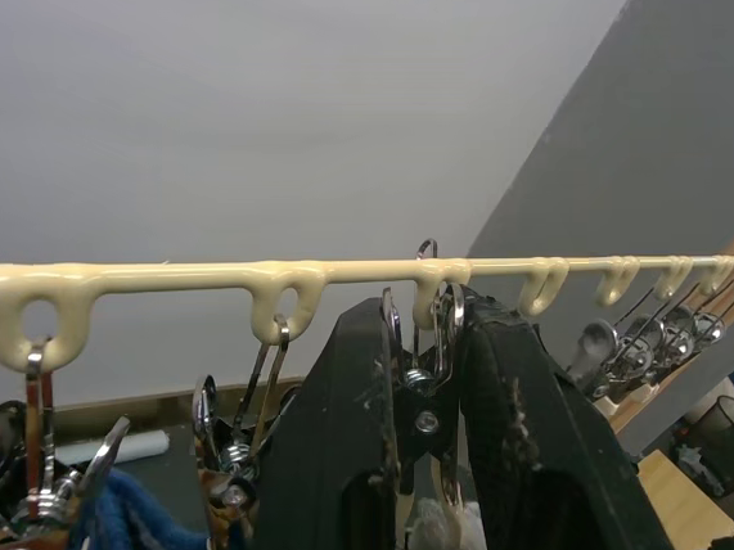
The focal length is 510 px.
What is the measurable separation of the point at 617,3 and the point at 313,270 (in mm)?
1032

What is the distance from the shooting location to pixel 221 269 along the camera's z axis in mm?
90

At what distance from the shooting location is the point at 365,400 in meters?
0.07

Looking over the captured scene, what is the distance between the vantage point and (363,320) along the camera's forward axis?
3.36 inches

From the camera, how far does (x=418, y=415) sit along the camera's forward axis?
91 mm

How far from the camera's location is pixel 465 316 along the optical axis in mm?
89

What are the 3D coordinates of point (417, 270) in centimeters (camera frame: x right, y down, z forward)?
(1.0, -0.1, 10.5)

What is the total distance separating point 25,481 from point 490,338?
82 millimetres

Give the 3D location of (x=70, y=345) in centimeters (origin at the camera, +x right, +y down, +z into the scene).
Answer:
(-5.4, 1.3, 9.3)

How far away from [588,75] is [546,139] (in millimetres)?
132

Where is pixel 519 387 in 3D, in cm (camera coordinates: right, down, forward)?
(2.1, 1.5, 6.8)

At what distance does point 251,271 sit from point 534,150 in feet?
3.27

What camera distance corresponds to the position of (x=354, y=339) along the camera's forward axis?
8.0 cm

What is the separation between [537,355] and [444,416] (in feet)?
0.08

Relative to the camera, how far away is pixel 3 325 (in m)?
0.08

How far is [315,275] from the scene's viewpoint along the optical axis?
99 millimetres

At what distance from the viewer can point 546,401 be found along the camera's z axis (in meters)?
0.07
